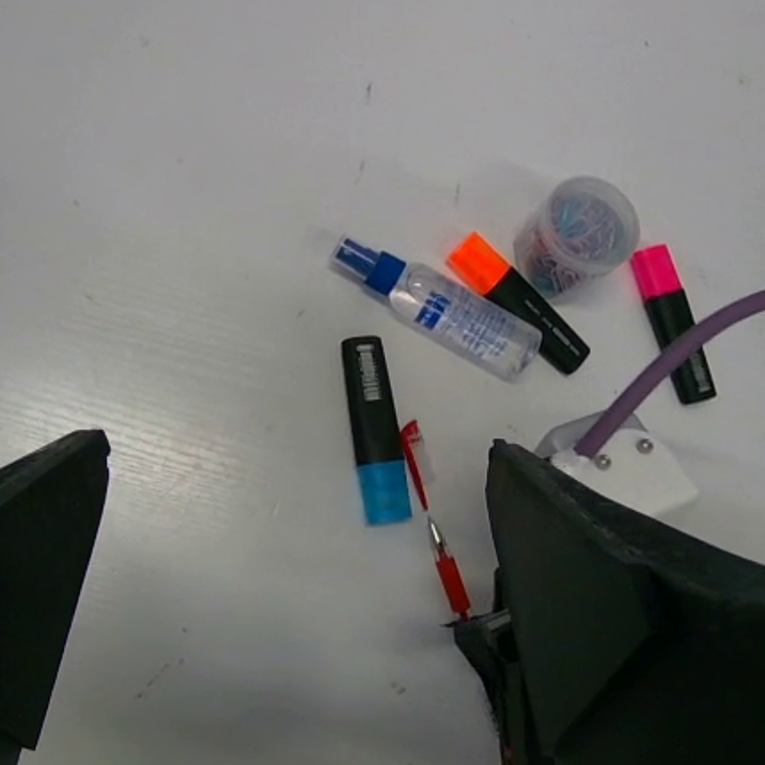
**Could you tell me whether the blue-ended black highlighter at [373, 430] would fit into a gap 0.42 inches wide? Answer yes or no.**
No

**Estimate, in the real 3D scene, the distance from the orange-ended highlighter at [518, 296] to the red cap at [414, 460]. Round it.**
Roughly 5 inches

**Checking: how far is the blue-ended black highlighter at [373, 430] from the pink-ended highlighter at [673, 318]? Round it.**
Roughly 8 inches

